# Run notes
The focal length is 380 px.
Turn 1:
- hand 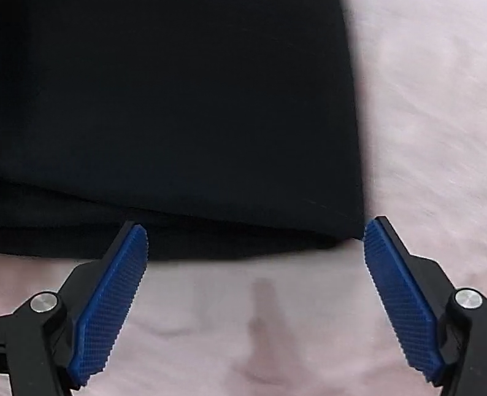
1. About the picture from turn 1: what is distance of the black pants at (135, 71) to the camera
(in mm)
Looking through the camera, the black pants at (135, 71) is about 204 mm away.
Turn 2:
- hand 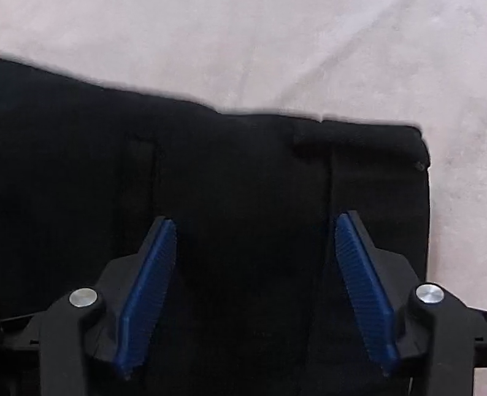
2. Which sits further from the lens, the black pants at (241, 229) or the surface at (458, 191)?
Depth comparison of the surface at (458, 191) and the black pants at (241, 229): the farther is the surface at (458, 191).
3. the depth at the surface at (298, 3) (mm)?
The surface at (298, 3) has a depth from the camera of 251 mm.
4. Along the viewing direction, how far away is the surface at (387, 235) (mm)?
The surface at (387, 235) appears at a camera distance of 129 mm.
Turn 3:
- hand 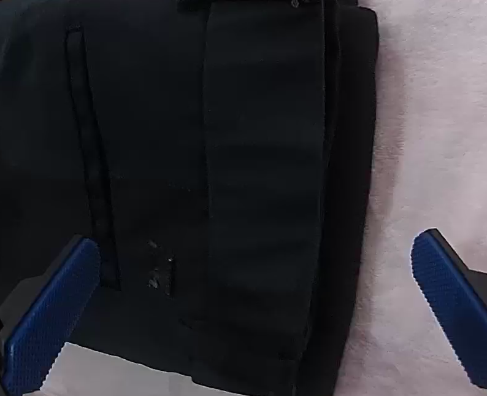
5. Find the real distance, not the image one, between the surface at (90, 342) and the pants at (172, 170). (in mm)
distance from the surface at (90, 342) to the pants at (172, 170) is roughly 129 mm
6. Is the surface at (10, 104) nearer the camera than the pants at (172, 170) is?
Nope.
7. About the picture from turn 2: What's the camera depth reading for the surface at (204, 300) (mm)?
The camera sees the surface at (204, 300) at a depth of 130 mm.
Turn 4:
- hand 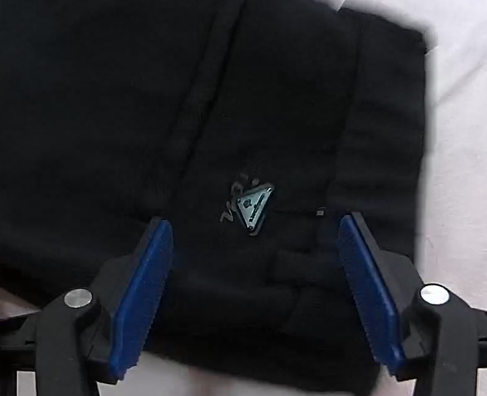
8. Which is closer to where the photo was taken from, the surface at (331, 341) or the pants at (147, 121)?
Of the pants at (147, 121) and the surface at (331, 341), the one nearer the lens is the surface at (331, 341).
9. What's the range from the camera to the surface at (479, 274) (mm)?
From where the picture was taken, the surface at (479, 274) is about 192 mm away.
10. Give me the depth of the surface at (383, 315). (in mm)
The distance from the camera to the surface at (383, 315) is 76 mm.
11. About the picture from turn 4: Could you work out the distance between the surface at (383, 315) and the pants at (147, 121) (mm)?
The vector from the surface at (383, 315) to the pants at (147, 121) has a length of 137 mm.
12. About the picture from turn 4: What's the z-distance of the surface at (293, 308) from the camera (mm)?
The surface at (293, 308) lies at roughly 142 mm from the camera.
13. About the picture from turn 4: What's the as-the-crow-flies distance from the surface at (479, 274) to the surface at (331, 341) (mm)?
In the real scene, the surface at (479, 274) and the surface at (331, 341) are separated by 113 mm, point to point.
